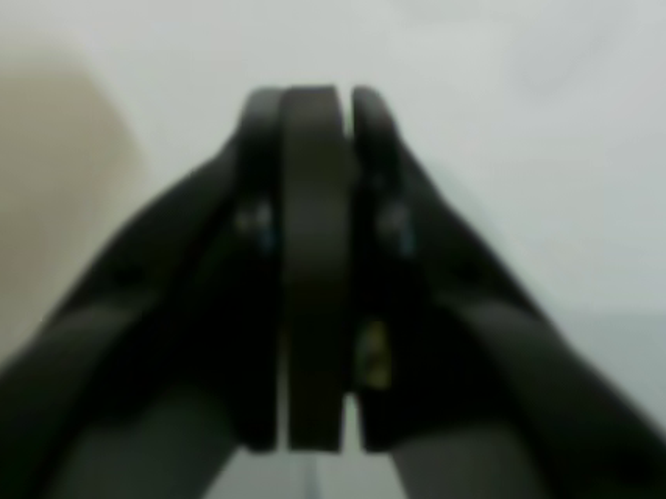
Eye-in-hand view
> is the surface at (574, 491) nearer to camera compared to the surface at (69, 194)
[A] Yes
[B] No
[A] Yes
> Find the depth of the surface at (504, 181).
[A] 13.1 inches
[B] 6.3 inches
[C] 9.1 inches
[B] 6.3 inches
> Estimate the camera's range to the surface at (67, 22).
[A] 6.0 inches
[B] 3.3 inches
[A] 6.0 inches
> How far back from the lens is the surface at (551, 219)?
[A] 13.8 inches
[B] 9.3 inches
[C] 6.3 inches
[C] 6.3 inches
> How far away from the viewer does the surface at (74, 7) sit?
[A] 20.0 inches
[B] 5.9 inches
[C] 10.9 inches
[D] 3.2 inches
[B] 5.9 inches
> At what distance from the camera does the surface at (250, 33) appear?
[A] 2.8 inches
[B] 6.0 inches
[B] 6.0 inches
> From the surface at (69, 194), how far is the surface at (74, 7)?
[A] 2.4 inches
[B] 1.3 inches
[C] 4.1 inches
[B] 1.3 inches
